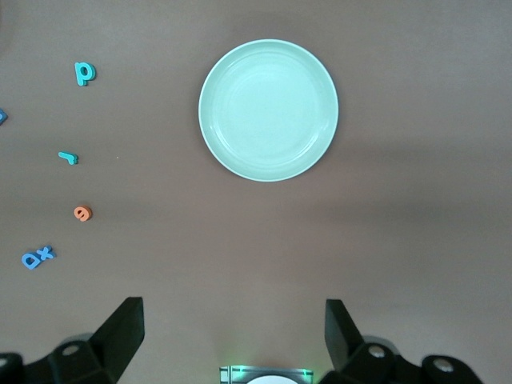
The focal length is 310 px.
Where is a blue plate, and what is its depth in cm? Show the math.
Location: (269, 99)
Endpoints: (268, 39), (268, 181)
Size in pixels = 181 - 39 = 142 px
True size ≈ 19.8 cm
Distance = focal length × true size / size in pixels = 310 × 19.8 / 142 = 43.2 cm
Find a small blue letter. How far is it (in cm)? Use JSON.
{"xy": [86, 72], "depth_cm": 45.3}
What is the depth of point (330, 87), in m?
0.43
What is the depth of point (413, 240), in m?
0.53
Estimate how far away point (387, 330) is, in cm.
59.9
